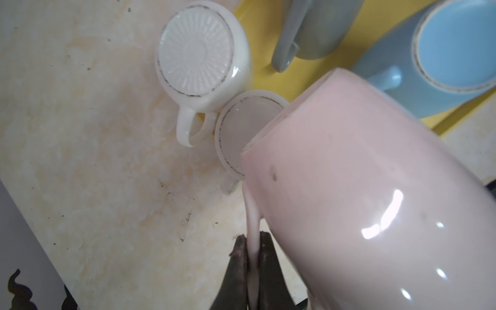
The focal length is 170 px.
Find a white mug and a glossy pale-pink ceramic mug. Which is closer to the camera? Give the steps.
White mug: pixel (202, 56), depth ≈ 15.5 cm
Glossy pale-pink ceramic mug: pixel (379, 214), depth ≈ 5.0 cm
Compare the depths: 5.0 < 15.5
Closer: glossy pale-pink ceramic mug
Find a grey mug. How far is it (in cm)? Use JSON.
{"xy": [319, 21], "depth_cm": 15.4}
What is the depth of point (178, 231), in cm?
27.2
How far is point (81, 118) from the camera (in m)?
0.293
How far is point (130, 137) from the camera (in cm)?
27.8
